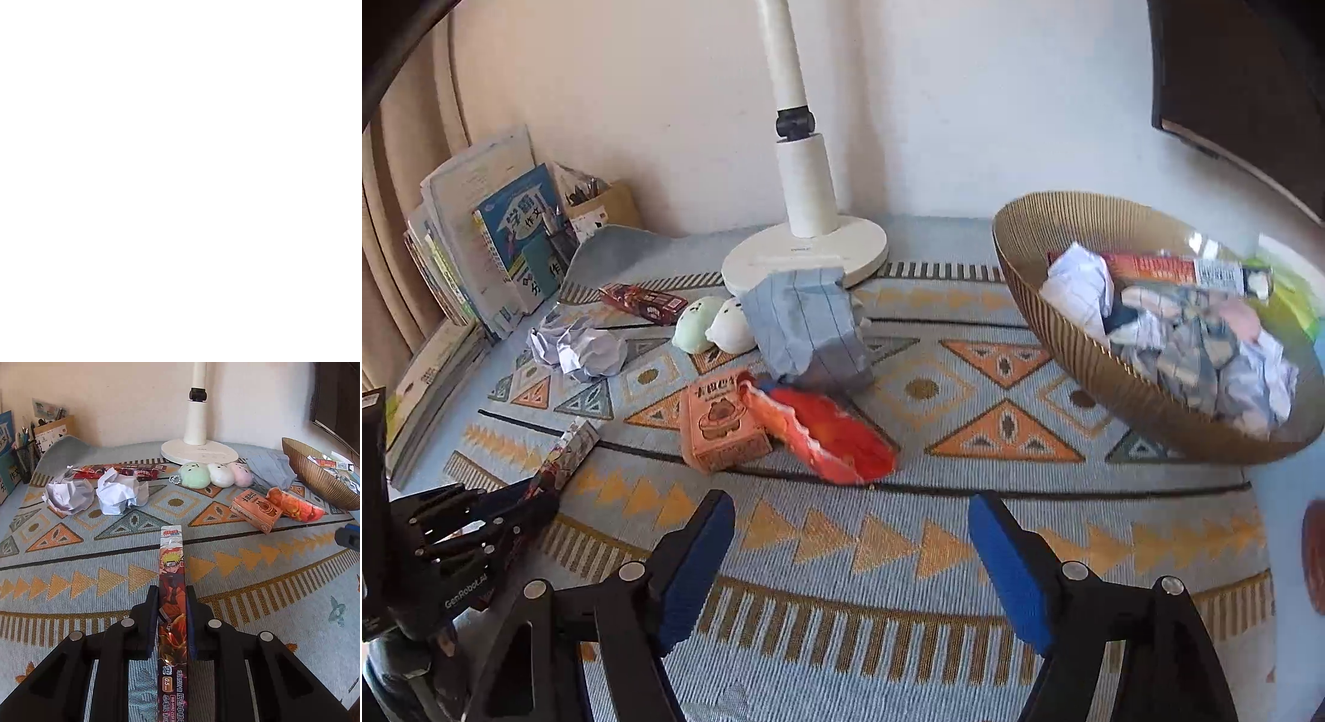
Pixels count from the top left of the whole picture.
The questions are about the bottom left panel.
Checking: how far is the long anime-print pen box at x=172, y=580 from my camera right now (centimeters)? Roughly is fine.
It's roughly 12 cm from the lens.
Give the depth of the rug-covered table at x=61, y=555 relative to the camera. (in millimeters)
The camera is 145 mm from the rug-covered table at x=61, y=555.
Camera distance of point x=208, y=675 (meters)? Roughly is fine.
Estimated at 0.09 m.
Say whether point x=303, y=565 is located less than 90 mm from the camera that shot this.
no
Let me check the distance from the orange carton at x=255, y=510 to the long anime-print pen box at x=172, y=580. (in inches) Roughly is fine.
roughly 5 in
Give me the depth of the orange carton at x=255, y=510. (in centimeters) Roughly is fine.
Roughly 18 cm.
